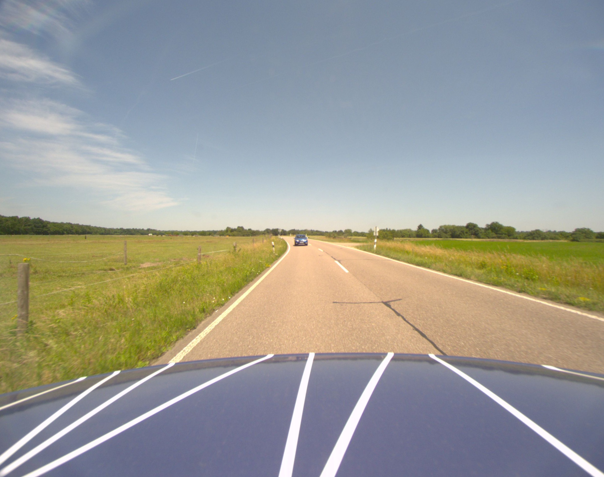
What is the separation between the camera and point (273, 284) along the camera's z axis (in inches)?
316

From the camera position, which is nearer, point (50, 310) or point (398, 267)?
point (50, 310)

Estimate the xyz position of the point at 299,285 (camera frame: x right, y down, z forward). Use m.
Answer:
(-0.04, 1.54, 7.74)

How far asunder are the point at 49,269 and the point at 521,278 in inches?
832

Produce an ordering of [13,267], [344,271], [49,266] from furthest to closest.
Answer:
[49,266] → [13,267] → [344,271]

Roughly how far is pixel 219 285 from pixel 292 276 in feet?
10.3

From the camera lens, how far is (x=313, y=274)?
9526 millimetres

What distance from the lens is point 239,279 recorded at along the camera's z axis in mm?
8772

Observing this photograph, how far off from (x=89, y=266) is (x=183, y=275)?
11439 mm

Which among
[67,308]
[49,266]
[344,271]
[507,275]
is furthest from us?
[49,266]

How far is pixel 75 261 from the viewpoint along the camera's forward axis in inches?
684

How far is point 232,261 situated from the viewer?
1412 cm

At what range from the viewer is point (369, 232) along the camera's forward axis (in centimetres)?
7606

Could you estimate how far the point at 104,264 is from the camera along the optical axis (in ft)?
48.2

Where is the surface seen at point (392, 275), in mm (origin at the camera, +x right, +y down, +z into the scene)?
(3541, 1424, 8938)

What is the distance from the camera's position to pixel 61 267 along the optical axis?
14764 mm

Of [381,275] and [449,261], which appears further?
[449,261]

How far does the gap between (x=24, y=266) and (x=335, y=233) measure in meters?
57.3

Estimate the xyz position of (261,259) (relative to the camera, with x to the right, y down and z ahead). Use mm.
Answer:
(-2386, 1256, 14281)

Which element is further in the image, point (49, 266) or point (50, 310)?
point (49, 266)

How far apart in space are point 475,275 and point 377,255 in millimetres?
8681

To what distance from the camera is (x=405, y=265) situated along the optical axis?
37.6ft

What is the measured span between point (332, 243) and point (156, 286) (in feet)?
97.2
